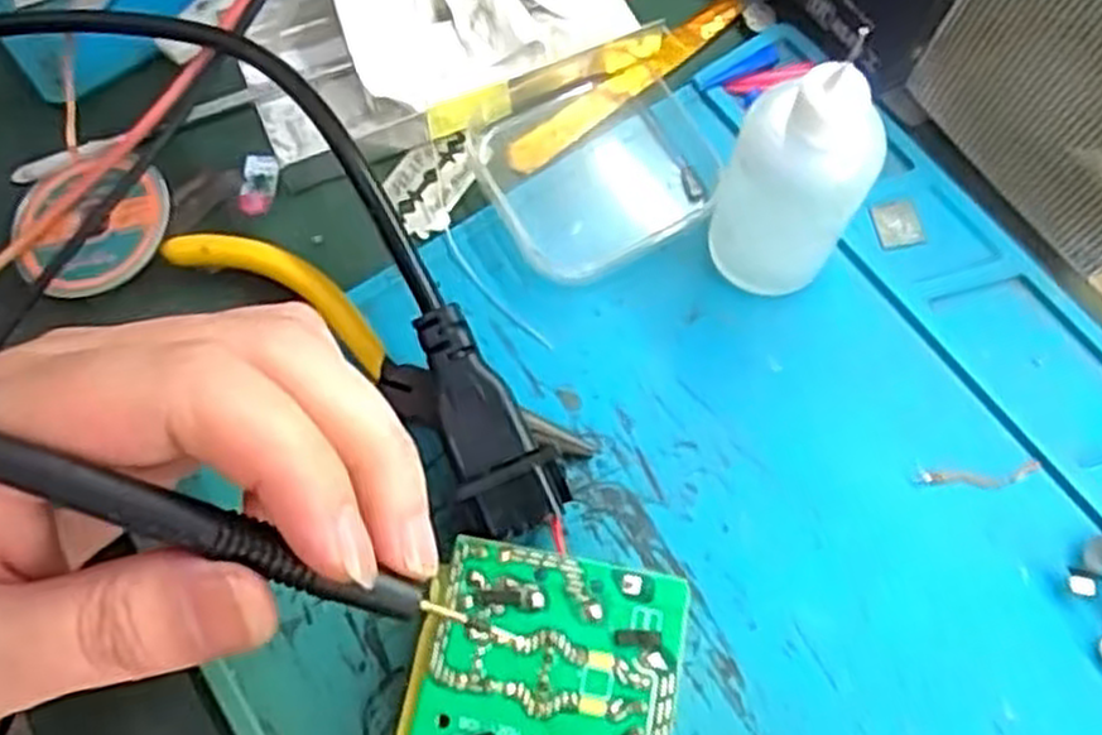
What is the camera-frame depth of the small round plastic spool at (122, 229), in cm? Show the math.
Edge pixels: (11, 223), (169, 223)
True span parallel to the image plane ≈ 4.6 cm
Apparent span = 169 − 11 = 158 px
Focal length ≈ 980 px
Depth = focal length × true span / apparent span = 980 × 4.6 / 158 = 28.5 cm
